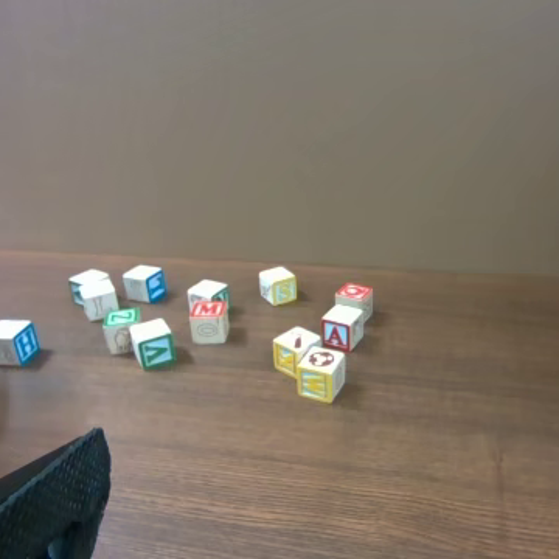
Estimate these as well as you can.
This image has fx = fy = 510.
1. Would shifting the football-marked cube at x=10, y=339 a little to the right in the picture bring it closer to the baseball-marked cube at x=297, y=340 there?
yes
2. When laying out callouts, which side of the baseball-marked cube at x=297, y=340, right or left, is nearer the gripper?
right
3. If the camera were rotated 180 degrees about its viewing axis, would the football-marked cube at x=10, y=339 appear to the left of the gripper?
no
